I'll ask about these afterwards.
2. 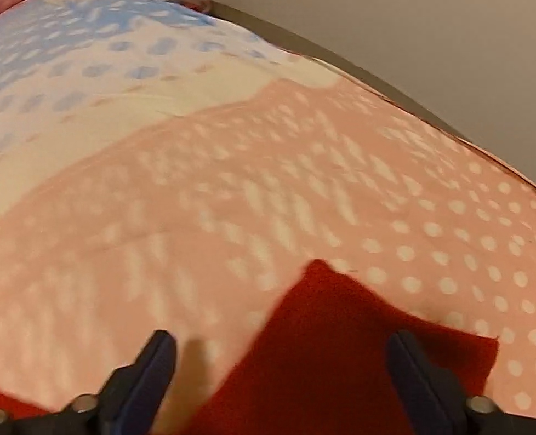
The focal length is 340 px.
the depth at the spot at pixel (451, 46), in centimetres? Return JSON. {"value_cm": 86.1}
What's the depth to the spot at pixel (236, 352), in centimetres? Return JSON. {"value_cm": 14.0}
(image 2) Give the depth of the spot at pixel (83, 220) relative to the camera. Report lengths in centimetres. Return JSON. {"value_cm": 18.6}
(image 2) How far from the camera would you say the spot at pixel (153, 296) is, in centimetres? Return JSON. {"value_cm": 15.6}
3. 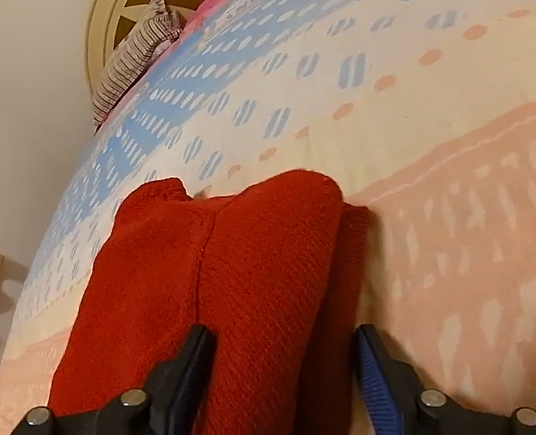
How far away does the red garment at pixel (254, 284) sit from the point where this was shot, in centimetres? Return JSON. {"value_cm": 11.1}
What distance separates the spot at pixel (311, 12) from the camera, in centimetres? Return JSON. {"value_cm": 34.5}
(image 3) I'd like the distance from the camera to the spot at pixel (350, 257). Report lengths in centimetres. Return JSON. {"value_cm": 13.0}
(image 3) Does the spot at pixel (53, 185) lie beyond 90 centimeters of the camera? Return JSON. {"value": true}
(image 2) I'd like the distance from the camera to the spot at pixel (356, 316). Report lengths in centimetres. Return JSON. {"value_cm": 14.0}
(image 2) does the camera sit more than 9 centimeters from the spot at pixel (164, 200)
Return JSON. {"value": true}
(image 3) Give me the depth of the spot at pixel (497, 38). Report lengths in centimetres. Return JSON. {"value_cm": 13.7}
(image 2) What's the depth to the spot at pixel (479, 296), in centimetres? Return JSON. {"value_cm": 15.8}
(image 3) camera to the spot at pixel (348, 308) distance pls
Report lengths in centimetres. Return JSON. {"value_cm": 11.7}
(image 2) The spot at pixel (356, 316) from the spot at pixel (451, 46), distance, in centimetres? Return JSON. {"value_cm": 108.1}
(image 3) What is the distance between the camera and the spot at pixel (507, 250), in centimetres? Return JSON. {"value_cm": 9.2}
